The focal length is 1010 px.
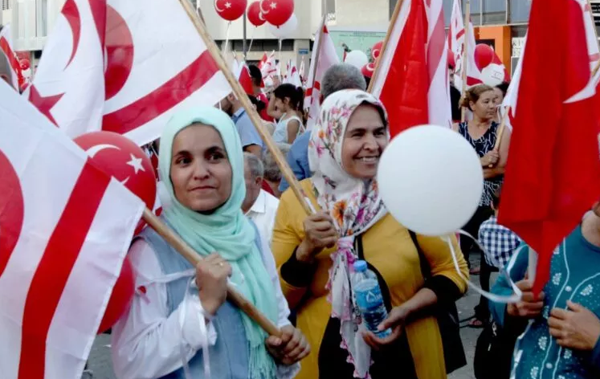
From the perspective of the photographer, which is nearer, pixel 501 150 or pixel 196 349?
pixel 196 349

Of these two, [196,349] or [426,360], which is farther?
[426,360]

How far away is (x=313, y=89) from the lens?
9331 millimetres

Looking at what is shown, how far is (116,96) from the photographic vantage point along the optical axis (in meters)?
4.47

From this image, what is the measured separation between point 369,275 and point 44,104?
1.73 metres

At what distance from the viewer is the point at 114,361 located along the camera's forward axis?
299cm

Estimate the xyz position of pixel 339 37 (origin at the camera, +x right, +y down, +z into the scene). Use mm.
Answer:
(768, -2972, 19708)

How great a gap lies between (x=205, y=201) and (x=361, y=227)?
2.72ft

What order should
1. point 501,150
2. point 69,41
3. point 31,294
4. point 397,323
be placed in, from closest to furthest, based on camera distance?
point 31,294
point 397,323
point 69,41
point 501,150

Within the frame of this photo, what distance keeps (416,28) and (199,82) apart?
1.30 metres

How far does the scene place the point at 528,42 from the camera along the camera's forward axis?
307cm

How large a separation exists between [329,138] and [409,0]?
1.61 meters

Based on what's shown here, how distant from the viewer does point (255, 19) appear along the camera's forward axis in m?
17.7

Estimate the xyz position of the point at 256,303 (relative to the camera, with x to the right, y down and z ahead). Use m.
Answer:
(-0.14, 0.36, 3.20)

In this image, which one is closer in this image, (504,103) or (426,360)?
(426,360)

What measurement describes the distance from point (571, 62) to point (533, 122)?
0.70ft

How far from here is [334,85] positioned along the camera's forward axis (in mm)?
6819

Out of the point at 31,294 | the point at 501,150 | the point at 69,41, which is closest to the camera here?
the point at 31,294

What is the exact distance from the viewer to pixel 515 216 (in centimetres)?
300

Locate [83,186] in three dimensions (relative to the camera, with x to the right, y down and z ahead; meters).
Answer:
(-0.62, -0.01, 2.86)

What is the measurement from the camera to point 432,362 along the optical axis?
3.77 metres

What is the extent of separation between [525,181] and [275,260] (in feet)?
3.94

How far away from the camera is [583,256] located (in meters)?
3.13
